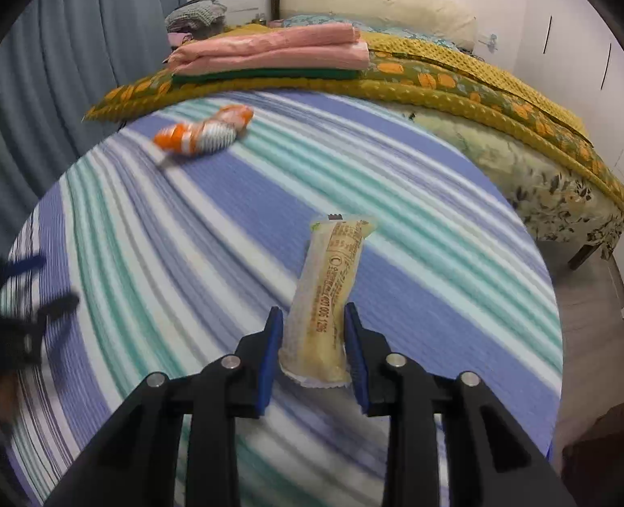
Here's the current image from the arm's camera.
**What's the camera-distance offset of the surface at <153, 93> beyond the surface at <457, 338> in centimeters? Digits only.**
19

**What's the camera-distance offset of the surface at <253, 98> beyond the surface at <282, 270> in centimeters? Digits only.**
17

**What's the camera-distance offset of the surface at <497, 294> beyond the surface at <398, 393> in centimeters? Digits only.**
8

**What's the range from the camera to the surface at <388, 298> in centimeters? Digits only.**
14

